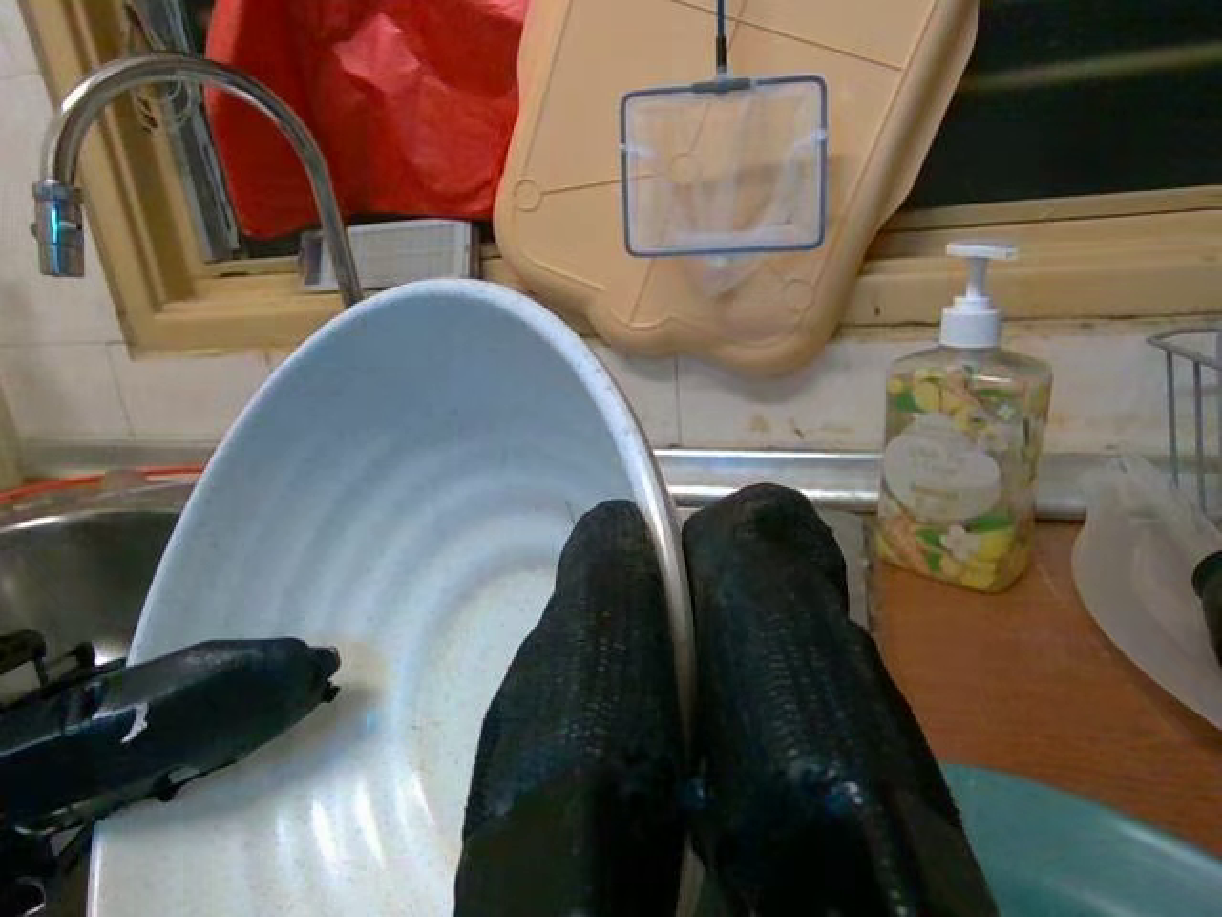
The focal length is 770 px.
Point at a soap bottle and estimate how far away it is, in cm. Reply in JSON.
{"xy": [965, 400], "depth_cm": 38.7}
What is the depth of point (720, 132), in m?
0.47
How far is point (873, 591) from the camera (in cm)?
41.8
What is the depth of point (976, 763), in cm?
30.1
